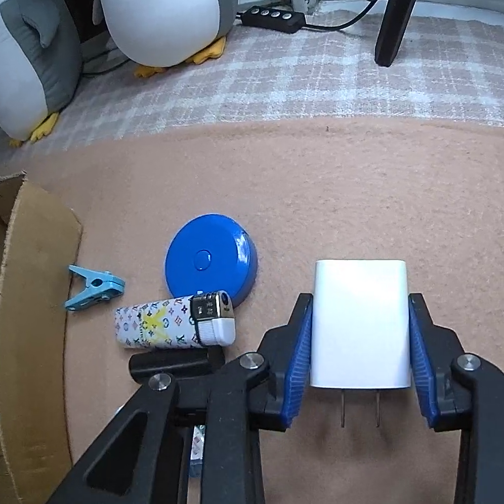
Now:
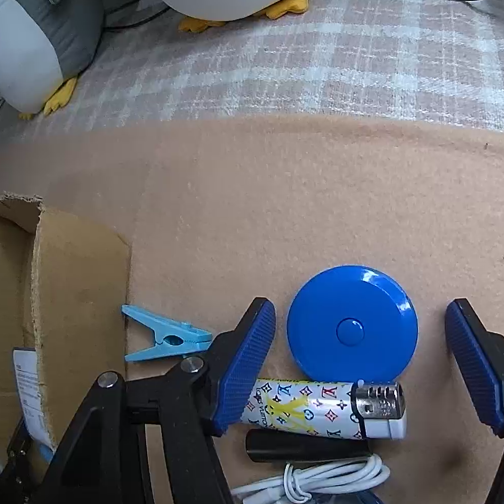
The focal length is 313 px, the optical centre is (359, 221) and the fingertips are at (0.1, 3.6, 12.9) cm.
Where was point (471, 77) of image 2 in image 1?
[330, 84]
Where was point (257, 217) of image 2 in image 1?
[162, 195]
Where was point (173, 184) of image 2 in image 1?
[115, 181]
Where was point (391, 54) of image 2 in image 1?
[272, 78]
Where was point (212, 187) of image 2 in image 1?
[139, 180]
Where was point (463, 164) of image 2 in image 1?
[307, 143]
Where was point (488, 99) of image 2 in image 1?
[340, 98]
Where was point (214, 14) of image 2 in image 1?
[156, 61]
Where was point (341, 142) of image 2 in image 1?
[222, 140]
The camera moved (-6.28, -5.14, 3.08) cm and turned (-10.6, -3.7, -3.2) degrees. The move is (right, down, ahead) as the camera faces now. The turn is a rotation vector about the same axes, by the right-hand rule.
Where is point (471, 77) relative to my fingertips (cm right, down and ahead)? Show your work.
Match in image 1: (330, 84)
Lens distortion: too large to triangulate
Depth ≈ 14.9 cm
Right of the camera ≈ 6.1 cm
Down from the camera ≈ -7.8 cm
From the fingertips = (right, down, depth) - fingertips = (6.1, -7.8, 14.9) - (0.1, 3.6, 12.9) = (6.0, -11.4, 2.0) cm
If I closed now, would that point be between the fingertips? no
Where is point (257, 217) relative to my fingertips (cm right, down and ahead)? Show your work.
Match in image 1: (162, 195)
Lens distortion: too large to triangulate
Depth ≈ 13.7 cm
Right of the camera = (x - centre x) · depth / focal length = (257 - 359) · 13.7 / 313 = -4.5 cm
Down from the camera = (y - centre y) · depth / focal length = (217 - 221) · 13.7 / 313 = -0.2 cm
From the fingertips = (right, down, depth) - fingertips = (-4.5, -0.2, 13.7) - (0.1, 3.6, 12.9) = (-4.6, -3.8, 0.8) cm
If I closed now, would that point be between the fingertips? no
